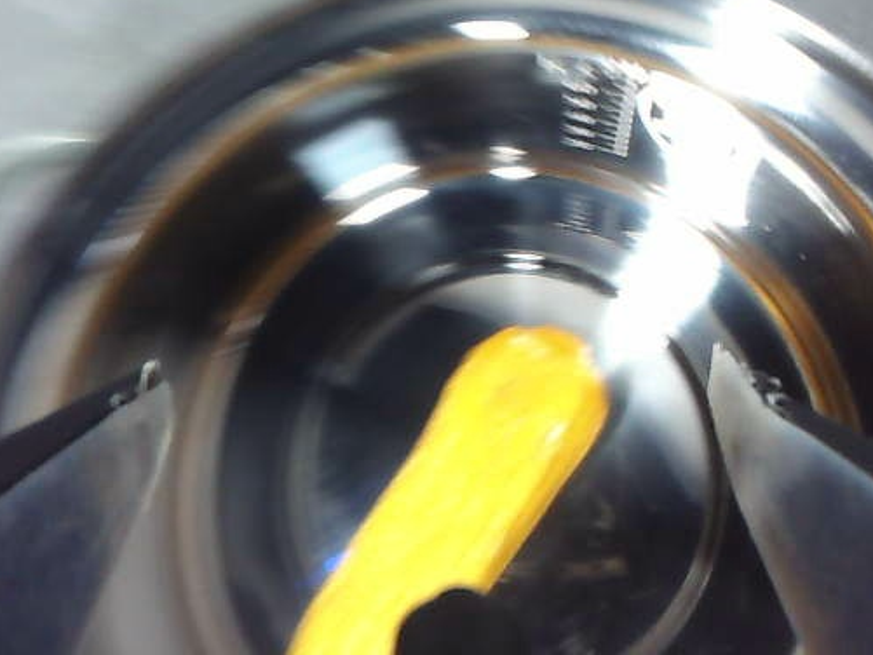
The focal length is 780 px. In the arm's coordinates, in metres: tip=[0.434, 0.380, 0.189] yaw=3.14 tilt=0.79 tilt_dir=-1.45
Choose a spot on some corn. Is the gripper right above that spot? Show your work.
Corn: at (460, 490)
Going straight down, the gripper lands at: (480, 449)
Gap right in the picture ≈ -0.005 m
Gap up in the picture ≈ -0.010 m
Picture right, in the arm's axes = (cos(yaw), sin(yaw)) = (cos(3.14), sin(3.14)) = (-1.000, 0.002)
Picture up, in the arm's axes = (-sin(yaw), cos(yaw)) = (-0.002, -1.000)
Move = gap right × picture right + gap up × picture up = -0.005 × (-1.000, 0.002) + (-0.010) × (-0.002, -1.000) = (0.005, 0.010) m
Goal = tip + move = (0.434, 0.380) + (0.005, 0.010) = (0.439, 0.390) m
Distance to move = √(0.005² + 0.010²) = 0.011 m
Lined up (within 0.02 m)? 0.011 < 0.02, so yes
